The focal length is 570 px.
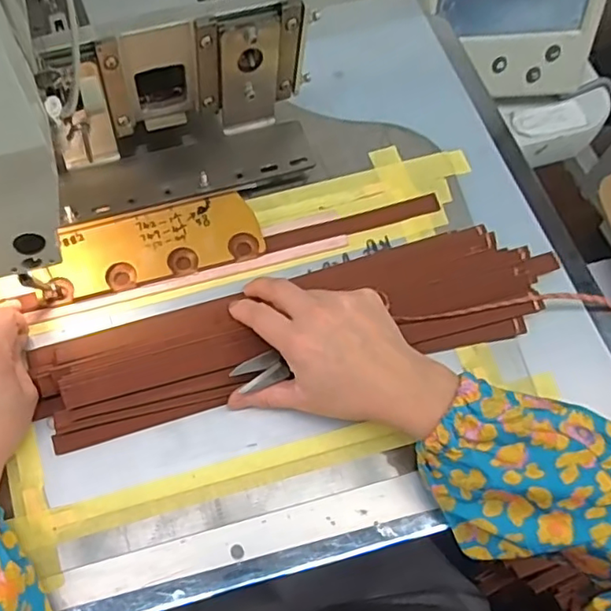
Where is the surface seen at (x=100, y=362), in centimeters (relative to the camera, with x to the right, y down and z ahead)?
(-14.6, 4.2, 38.6)

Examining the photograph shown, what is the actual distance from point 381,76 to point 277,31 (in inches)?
6.36

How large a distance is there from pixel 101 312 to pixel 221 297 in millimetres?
94

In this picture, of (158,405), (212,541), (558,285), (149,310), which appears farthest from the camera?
(558,285)

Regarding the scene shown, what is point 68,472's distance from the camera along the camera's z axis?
368 millimetres

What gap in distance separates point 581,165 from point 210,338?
144.6 cm

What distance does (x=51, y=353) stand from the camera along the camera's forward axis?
0.402 metres

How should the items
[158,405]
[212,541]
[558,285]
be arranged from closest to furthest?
[212,541], [158,405], [558,285]

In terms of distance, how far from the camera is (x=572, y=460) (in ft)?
1.169

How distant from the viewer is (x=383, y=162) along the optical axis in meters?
0.531

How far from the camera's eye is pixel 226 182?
0.484m

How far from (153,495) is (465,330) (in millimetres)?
259

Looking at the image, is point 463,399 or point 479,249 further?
point 479,249

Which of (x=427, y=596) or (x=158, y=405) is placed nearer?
(x=158, y=405)

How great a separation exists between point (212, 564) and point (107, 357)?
0.162m

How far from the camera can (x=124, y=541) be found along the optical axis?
0.350 metres

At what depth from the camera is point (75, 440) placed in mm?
376

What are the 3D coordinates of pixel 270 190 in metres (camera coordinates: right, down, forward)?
(-0.034, -0.091, 0.510)

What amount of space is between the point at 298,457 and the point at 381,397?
0.254 feet

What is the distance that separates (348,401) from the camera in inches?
14.74

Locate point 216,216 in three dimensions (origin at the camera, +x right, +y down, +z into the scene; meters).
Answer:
(-0.075, -0.067, 0.476)

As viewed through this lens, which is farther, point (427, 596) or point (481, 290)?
point (427, 596)

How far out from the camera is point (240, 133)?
1.678 feet
